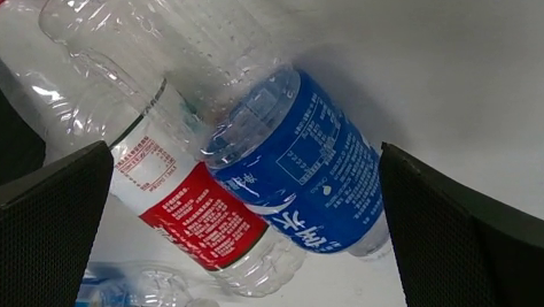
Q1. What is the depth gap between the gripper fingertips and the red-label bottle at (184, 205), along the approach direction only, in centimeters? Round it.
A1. 2

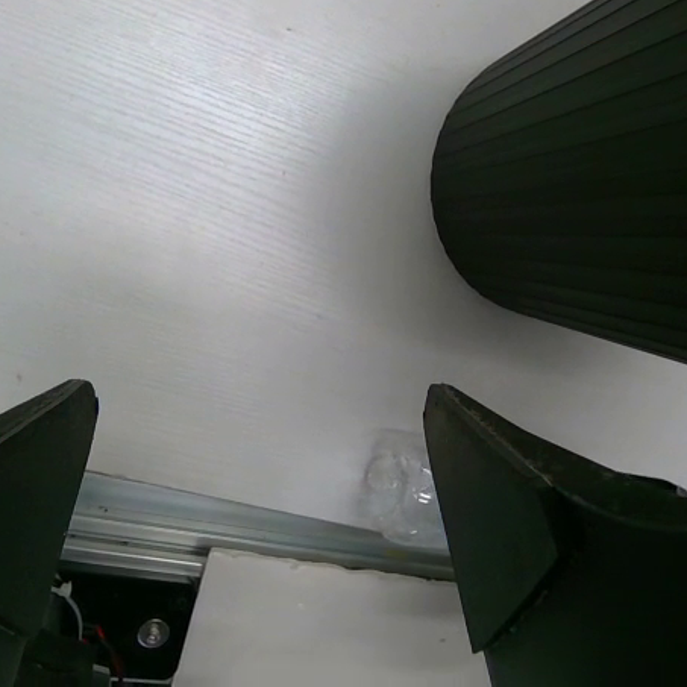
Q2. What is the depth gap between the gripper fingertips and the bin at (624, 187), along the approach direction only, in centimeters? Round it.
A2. 11

